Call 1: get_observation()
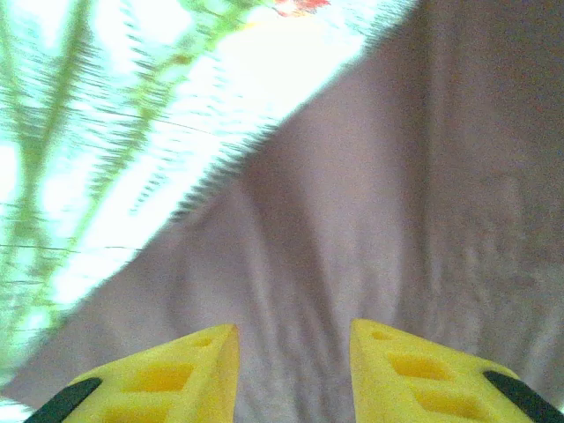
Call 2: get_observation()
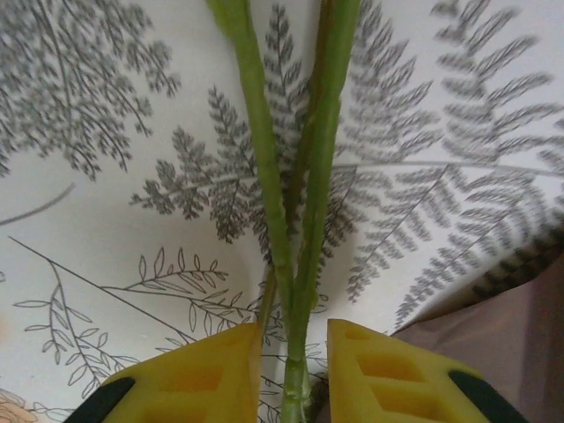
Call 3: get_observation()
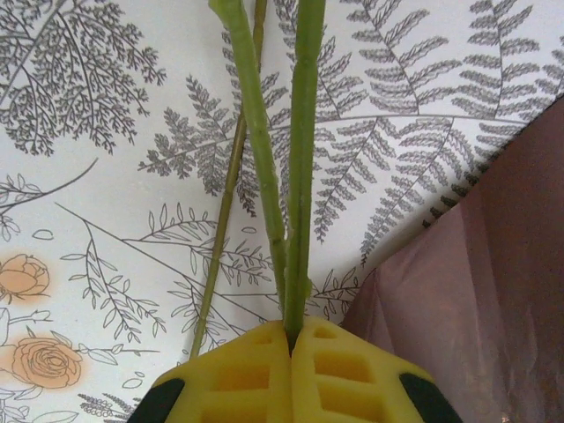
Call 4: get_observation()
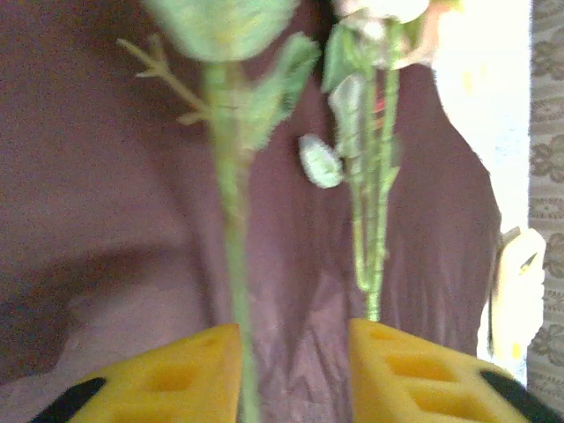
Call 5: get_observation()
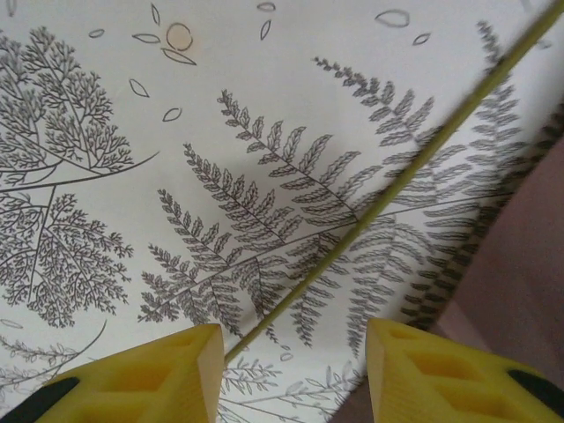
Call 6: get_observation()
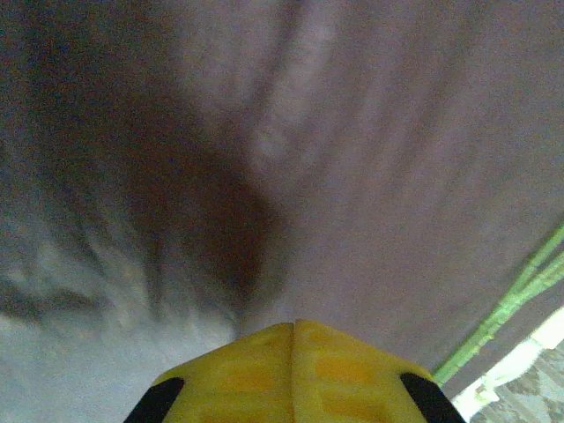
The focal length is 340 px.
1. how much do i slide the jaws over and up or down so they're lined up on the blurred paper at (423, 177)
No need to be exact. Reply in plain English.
4 cm to the right and 3 cm up in the gripper's own frame.
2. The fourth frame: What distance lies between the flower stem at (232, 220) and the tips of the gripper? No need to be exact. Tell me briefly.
It measures 6 cm.
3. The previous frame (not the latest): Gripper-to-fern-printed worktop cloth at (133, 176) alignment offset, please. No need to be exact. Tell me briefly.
Slide 5 cm to the left and 3 cm up.
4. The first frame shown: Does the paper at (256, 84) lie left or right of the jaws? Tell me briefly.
Left, judging by the image.
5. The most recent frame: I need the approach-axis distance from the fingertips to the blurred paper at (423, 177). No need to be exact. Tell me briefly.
Approx. 4 cm.
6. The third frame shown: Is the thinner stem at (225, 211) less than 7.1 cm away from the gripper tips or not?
Yes.
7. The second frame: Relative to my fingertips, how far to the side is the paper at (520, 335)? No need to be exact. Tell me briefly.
Close to 7 cm to the right.
